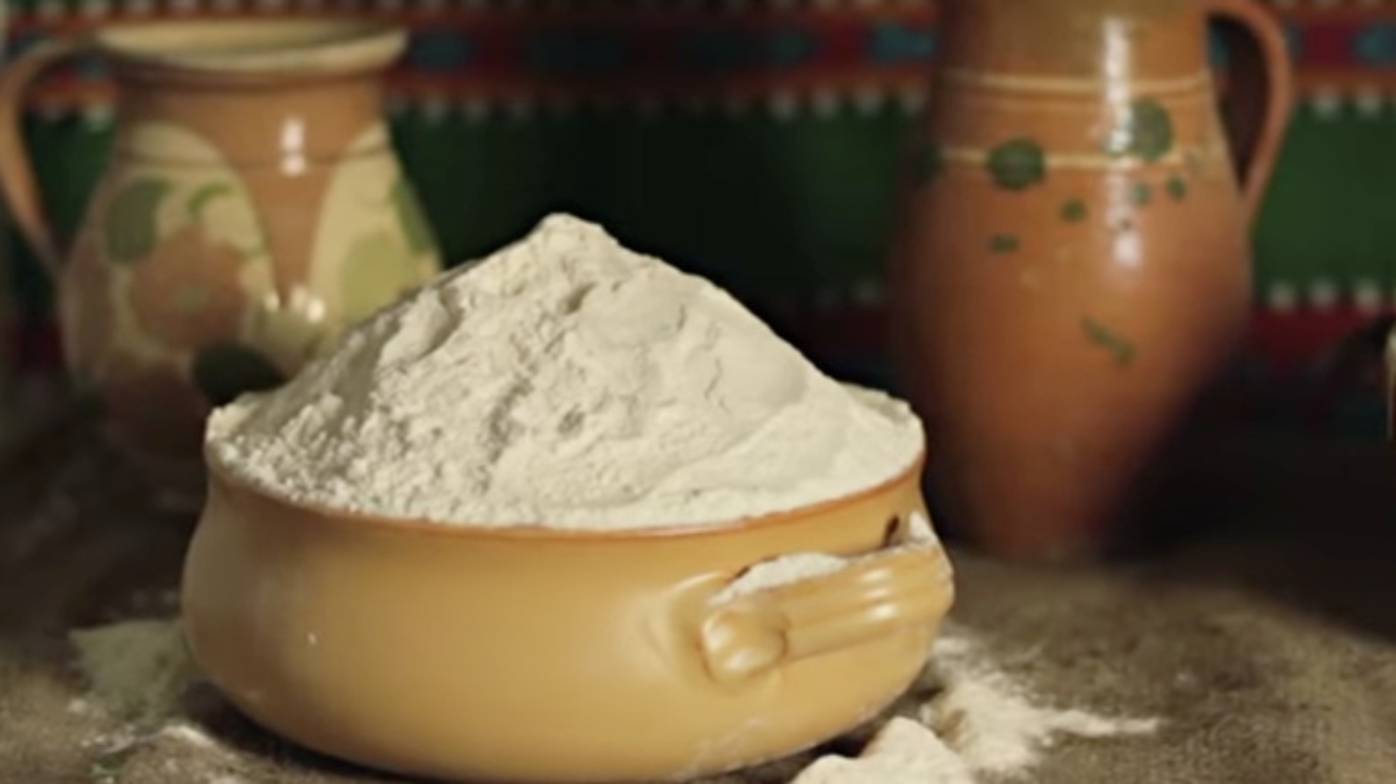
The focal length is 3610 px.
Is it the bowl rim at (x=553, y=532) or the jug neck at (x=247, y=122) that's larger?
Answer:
The bowl rim
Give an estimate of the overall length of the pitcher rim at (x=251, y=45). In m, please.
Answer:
Roughly 0.095 m
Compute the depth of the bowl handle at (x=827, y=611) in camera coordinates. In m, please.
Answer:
Roughly 0.894 m
